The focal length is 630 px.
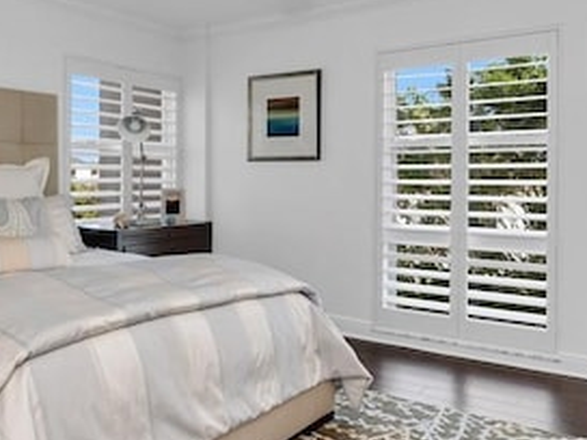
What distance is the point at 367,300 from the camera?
4.55 meters

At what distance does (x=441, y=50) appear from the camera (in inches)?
162

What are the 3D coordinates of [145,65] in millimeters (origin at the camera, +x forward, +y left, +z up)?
(5007, 1211, 1267)

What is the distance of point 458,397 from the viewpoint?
3.39 meters

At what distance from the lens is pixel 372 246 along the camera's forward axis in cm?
449

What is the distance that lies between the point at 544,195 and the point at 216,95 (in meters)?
2.74

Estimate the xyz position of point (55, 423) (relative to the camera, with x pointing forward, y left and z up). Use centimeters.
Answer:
(170, 64, -55)

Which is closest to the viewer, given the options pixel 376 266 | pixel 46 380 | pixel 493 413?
pixel 46 380

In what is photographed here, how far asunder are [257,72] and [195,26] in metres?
0.73

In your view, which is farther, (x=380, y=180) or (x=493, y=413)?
(x=380, y=180)

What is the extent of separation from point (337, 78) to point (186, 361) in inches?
117

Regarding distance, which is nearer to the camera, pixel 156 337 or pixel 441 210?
pixel 156 337

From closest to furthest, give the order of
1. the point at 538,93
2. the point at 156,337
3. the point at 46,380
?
1. the point at 46,380
2. the point at 156,337
3. the point at 538,93

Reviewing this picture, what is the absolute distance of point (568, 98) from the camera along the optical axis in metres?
3.71

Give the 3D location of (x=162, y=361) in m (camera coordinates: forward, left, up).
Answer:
(2.04, 0.43, -0.45)

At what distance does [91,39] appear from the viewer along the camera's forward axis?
4539mm

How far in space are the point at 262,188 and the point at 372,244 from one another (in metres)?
1.07

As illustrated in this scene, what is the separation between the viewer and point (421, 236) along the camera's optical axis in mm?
4269

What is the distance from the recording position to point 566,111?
12.2 ft

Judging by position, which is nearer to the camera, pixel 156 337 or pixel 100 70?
pixel 156 337

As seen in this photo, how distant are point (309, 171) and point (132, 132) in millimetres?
1364

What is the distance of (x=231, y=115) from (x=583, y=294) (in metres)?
2.93

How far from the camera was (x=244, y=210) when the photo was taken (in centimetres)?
514
